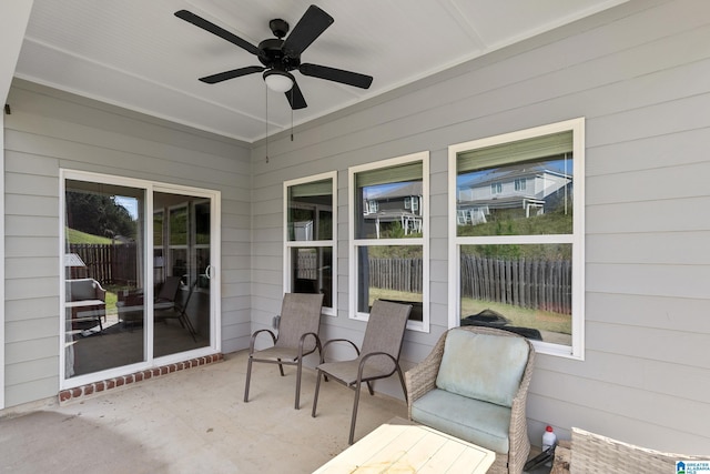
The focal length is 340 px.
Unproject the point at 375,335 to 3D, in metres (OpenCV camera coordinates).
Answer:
(0.19, 0.93, 3.16)

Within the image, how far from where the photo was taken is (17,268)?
9.78 ft

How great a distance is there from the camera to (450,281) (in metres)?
2.86

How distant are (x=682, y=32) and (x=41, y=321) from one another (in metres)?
5.32

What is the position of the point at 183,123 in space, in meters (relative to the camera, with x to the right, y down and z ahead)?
(-2.11, -1.40, 4.14)

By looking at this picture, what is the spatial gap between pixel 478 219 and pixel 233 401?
2801 millimetres

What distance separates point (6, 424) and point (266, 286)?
263 cm

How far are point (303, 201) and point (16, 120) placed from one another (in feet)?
9.03

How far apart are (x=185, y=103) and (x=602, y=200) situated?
395 centimetres

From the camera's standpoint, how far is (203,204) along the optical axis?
14.5 feet

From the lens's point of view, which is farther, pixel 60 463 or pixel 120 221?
pixel 120 221

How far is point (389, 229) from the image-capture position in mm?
3371

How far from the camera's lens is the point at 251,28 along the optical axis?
2418 millimetres

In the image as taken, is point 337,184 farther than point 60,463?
Yes

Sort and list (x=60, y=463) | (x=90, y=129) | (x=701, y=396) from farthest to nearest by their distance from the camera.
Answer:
1. (x=90, y=129)
2. (x=60, y=463)
3. (x=701, y=396)

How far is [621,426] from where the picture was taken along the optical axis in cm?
210

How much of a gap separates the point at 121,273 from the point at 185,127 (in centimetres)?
190

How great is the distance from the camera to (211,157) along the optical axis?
447 centimetres

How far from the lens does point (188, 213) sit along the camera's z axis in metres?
4.28

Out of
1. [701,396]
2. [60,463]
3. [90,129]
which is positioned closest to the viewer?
[701,396]

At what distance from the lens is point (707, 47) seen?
1900mm

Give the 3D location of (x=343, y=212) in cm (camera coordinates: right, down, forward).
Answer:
(-13, -27, 373)

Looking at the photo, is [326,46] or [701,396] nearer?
[701,396]
